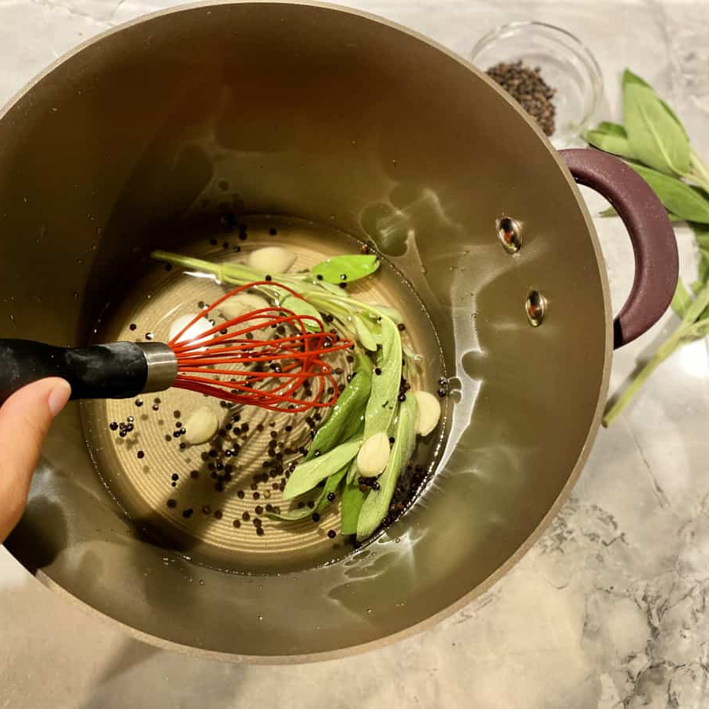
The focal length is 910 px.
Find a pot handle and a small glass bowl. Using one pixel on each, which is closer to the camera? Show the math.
Pot handle: at (641, 236), depth ≈ 38.0 cm
Small glass bowl: at (554, 70), depth ≈ 56.3 cm
Comparison: 38.0 < 56.3
Closer: pot handle
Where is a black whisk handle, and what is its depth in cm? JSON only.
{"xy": [69, 365], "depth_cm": 34.9}
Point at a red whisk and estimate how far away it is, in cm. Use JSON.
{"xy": [186, 363], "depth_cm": 43.3}
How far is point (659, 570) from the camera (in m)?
0.484
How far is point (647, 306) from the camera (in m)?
0.378
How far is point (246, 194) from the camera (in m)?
0.514
